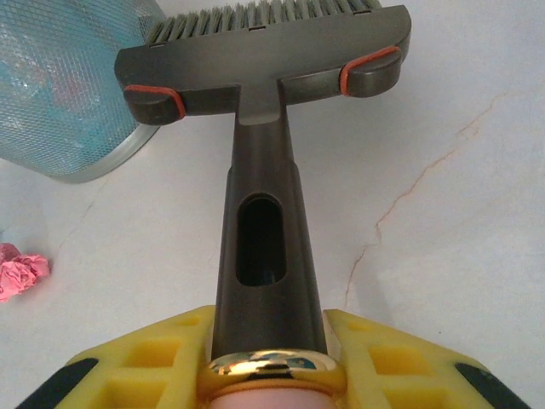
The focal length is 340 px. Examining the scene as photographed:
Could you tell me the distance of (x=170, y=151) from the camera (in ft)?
0.980

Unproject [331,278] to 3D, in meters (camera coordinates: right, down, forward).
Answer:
(0.035, 0.042, 0.191)

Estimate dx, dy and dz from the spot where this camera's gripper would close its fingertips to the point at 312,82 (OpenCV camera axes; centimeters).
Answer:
(1.5, -8.2, 3.9)

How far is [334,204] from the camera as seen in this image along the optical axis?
0.687ft

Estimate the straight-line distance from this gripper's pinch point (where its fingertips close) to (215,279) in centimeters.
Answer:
13.5

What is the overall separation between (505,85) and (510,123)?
0.028 metres

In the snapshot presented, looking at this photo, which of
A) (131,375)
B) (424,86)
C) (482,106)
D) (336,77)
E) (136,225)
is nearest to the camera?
(131,375)

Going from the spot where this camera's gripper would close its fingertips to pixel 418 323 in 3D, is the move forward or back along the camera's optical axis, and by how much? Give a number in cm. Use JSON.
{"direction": "forward", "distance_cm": 7.0}

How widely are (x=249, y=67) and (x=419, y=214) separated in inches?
4.73

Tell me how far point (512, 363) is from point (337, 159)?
14.0 centimetres

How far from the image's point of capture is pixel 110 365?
0.207 feet

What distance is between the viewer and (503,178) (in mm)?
175

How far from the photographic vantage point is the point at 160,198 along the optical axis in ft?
0.913

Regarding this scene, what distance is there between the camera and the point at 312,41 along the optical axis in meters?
0.142

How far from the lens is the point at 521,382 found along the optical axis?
0.458 ft

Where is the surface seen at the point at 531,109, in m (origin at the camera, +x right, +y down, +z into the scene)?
(0.145, -0.053, 0.184)

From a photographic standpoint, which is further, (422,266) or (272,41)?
(422,266)

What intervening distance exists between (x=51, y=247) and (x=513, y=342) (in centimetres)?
35.7

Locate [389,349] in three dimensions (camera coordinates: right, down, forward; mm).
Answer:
(26, 31, 72)

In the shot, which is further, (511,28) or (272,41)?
(511,28)

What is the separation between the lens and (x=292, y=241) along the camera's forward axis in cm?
7.9

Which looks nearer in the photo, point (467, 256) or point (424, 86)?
point (467, 256)

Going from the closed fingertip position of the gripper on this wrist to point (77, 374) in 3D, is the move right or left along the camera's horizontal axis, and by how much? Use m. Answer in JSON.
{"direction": "left", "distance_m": 0.036}

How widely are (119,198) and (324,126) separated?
0.631ft

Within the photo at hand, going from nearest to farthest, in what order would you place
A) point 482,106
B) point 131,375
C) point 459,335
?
point 131,375
point 459,335
point 482,106

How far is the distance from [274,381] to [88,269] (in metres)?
0.268

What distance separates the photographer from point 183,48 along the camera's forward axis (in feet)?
0.516
